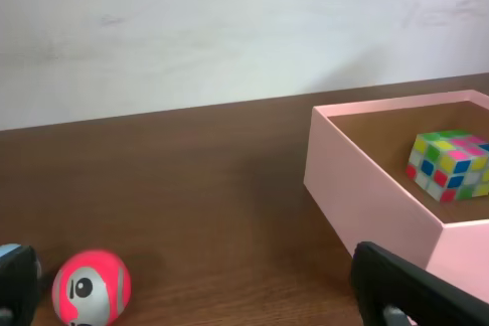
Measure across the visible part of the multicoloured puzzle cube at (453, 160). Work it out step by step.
True size: about 8.0 cm
Endpoints: (438, 200), (465, 132)
Apparent size = sqrt((465 - 438)^2 + (200 - 132)^2) = 73 px
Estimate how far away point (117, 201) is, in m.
0.396
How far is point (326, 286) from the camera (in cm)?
27.4
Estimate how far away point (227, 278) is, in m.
0.289
